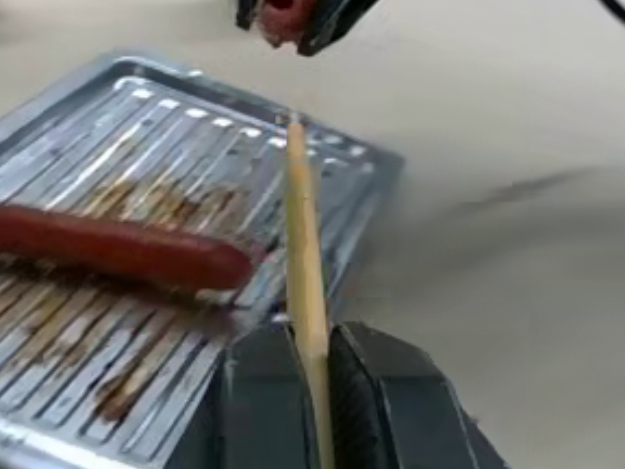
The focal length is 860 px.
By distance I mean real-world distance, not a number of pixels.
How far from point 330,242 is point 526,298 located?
0.069m

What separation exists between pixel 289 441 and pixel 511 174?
325 millimetres

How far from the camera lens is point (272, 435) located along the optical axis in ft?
0.231

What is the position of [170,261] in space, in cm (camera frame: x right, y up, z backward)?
(-4.3, -0.8, -25.9)

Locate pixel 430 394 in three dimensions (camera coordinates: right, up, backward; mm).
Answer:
(11, -14, -77)

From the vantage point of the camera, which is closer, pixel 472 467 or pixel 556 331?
pixel 472 467

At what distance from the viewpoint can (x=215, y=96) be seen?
0.380m

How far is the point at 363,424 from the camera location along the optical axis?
0.246 ft

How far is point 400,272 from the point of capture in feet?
0.968

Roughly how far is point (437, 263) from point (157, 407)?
12.4cm

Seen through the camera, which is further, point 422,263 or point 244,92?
point 244,92

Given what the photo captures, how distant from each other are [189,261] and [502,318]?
104 mm

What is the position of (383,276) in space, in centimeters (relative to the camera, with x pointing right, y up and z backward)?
(2.3, -1.5, -29.1)

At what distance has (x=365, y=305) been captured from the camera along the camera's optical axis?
0.274m

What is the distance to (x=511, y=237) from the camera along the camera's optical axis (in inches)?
13.06

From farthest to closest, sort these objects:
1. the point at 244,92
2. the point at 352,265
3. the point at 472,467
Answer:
the point at 244,92
the point at 352,265
the point at 472,467

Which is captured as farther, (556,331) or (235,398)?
(556,331)

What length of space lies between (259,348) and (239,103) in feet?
0.992

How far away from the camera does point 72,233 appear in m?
0.259

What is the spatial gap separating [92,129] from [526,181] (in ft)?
0.601

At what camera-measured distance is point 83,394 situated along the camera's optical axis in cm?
21.8

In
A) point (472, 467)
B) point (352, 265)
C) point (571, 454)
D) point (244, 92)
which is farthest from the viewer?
point (244, 92)

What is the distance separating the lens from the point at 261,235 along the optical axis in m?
0.300
